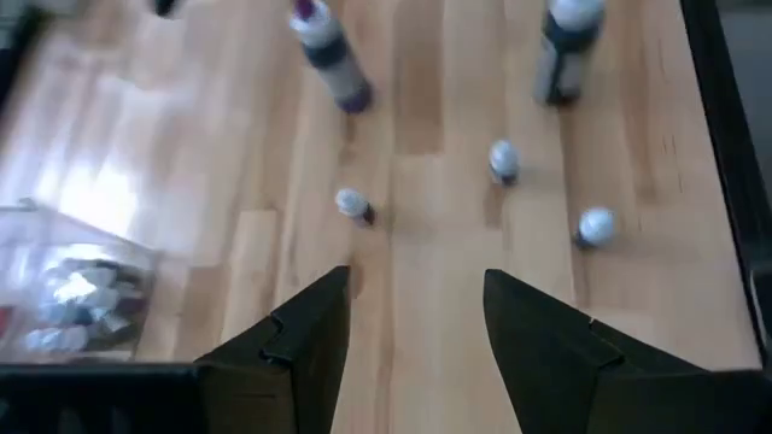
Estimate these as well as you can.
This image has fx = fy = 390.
Q: As seen in the frame, on which horizontal side of the purple bottle @ (331,58) are the fingertips?
A: right
Q: From the camera's view, does the gripper sit left or right of the blue-capped bottle @ (572,28)?
A: left
Q: Would moving the small white-capped bottle @ (504,156) left or right bring it to the horizontal centre of the image?
A: left
